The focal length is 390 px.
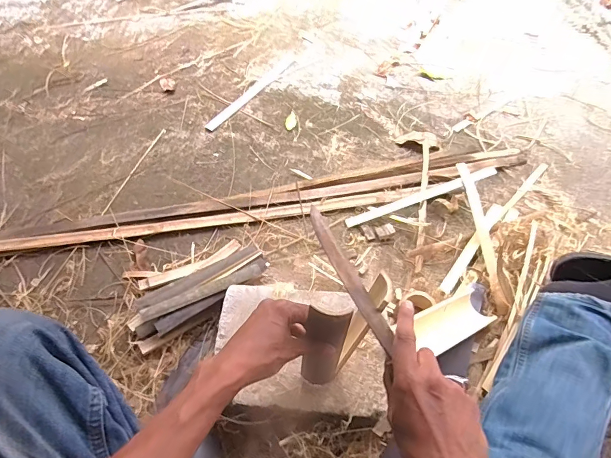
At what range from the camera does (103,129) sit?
102.0 centimetres

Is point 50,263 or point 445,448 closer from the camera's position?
point 445,448

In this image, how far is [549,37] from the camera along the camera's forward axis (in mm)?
1260

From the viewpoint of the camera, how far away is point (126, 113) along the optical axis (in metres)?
1.058

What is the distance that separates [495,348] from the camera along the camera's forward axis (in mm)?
723

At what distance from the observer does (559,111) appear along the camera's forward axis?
1.102 meters

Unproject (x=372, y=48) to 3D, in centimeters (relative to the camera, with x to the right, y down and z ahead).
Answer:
(20.9, -57.1, 125.7)

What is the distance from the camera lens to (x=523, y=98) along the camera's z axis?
1132 mm

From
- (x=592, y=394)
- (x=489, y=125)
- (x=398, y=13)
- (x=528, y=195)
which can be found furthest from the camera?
(x=398, y=13)

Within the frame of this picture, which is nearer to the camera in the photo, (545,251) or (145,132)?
(545,251)

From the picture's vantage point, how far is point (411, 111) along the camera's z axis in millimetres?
1090

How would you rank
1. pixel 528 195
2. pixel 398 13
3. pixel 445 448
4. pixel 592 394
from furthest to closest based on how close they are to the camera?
1. pixel 398 13
2. pixel 528 195
3. pixel 592 394
4. pixel 445 448

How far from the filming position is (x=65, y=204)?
87.5 centimetres

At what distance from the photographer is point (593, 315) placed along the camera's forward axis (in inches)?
26.52

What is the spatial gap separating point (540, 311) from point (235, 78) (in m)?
0.963

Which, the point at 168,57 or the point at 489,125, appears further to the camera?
the point at 168,57

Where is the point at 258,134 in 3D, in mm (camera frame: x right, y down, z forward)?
(-126, -248, 1024)

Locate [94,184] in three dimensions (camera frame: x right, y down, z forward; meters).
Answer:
(-0.513, -0.107, 0.910)

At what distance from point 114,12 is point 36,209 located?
84.2 centimetres

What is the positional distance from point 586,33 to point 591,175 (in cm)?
59.3

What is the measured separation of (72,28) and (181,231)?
3.074ft

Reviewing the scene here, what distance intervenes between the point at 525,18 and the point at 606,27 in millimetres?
235

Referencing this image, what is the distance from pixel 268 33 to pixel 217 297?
3.181 ft
